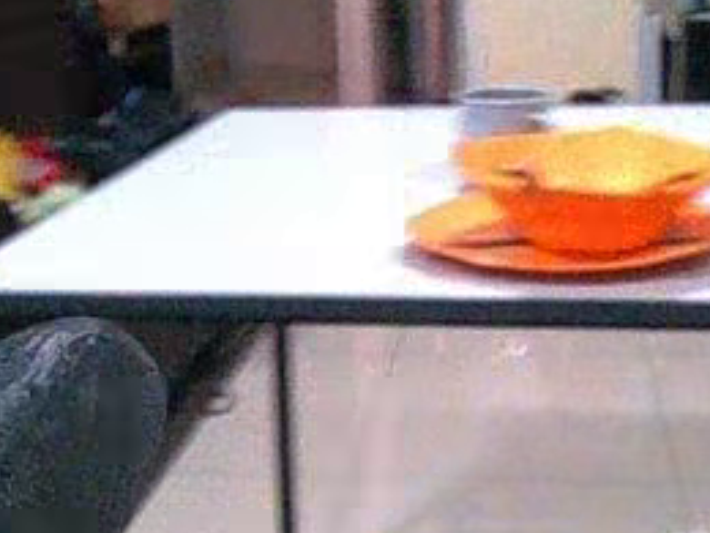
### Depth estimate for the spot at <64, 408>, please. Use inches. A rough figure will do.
3 in

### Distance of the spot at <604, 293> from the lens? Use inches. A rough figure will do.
26 in

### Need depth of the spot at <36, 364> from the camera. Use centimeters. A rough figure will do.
9 cm

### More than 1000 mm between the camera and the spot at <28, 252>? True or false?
false

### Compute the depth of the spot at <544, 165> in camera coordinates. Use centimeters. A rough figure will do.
76 cm

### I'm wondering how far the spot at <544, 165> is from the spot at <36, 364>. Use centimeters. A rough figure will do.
70 cm

